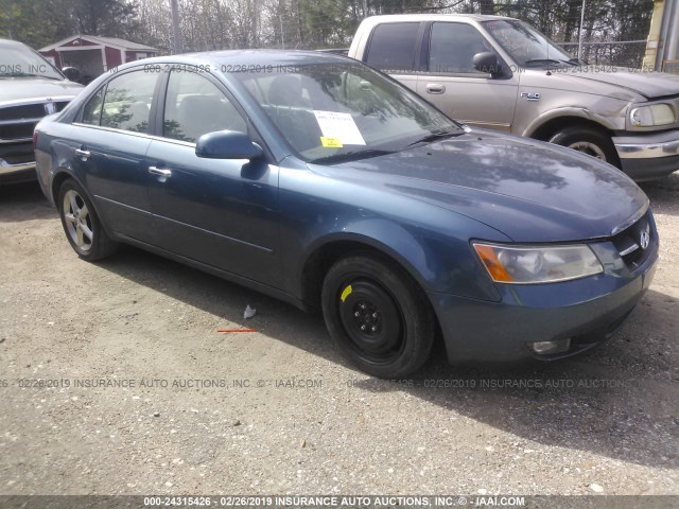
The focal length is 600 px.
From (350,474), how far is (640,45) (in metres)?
15.6

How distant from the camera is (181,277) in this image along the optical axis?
469cm

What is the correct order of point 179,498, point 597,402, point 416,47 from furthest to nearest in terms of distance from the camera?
point 416,47 → point 597,402 → point 179,498

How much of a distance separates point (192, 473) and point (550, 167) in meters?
2.40

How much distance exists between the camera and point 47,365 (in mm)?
3490

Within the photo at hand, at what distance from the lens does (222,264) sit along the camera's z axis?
147 inches

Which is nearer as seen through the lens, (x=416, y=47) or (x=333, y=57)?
(x=333, y=57)

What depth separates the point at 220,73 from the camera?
3.68 meters

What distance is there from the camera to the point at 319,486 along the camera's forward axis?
246 centimetres

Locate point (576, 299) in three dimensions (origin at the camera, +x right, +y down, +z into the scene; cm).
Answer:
(102, 19, 258)

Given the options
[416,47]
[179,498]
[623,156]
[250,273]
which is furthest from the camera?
[416,47]

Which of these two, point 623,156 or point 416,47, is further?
point 416,47

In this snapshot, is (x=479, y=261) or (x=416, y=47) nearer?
(x=479, y=261)

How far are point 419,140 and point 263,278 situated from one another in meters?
1.28

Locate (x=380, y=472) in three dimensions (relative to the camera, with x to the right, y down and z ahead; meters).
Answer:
(0.17, 0.92, 2.51)

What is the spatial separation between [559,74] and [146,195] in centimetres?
430

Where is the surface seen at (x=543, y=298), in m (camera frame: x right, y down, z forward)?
(0.87, 0.19, 2.56)

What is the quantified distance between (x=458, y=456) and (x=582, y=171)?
1738 mm

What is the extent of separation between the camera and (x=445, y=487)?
242 centimetres

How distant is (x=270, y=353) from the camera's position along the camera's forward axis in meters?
3.50

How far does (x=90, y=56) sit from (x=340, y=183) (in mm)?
30085

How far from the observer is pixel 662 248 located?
4.80 meters

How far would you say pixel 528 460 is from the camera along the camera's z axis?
2527mm
